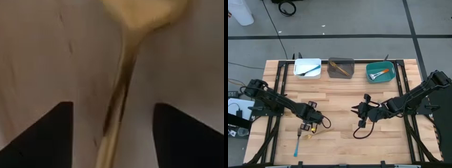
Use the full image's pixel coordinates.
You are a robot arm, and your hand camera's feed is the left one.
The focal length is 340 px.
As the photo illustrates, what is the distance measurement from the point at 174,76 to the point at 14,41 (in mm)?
53

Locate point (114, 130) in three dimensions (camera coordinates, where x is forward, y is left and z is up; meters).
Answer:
(0.118, -0.001, -0.016)

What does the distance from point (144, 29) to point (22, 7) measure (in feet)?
0.127

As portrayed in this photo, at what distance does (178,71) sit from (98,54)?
26 millimetres

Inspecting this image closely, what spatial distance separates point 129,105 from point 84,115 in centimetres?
1.6

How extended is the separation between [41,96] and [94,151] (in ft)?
0.091

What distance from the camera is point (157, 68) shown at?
0.110 meters

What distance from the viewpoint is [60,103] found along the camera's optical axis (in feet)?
0.339

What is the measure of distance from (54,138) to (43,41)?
41mm

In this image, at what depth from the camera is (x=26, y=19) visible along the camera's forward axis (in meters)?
0.106

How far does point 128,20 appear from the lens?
0.099 meters

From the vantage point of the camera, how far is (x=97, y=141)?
0.122m

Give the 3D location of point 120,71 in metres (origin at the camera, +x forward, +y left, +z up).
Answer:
(0.110, -0.003, 0.004)

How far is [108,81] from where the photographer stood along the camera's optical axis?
0.370ft

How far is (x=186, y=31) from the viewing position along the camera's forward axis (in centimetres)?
10.5

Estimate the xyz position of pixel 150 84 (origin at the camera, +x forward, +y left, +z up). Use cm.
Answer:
(11.2, -1.2, 0.0)

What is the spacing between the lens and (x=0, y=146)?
12.6 cm

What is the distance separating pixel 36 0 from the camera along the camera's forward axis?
103 mm

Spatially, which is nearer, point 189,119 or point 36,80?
point 189,119

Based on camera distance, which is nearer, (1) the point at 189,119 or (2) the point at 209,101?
(1) the point at 189,119

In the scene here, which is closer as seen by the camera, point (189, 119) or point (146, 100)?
point (189, 119)
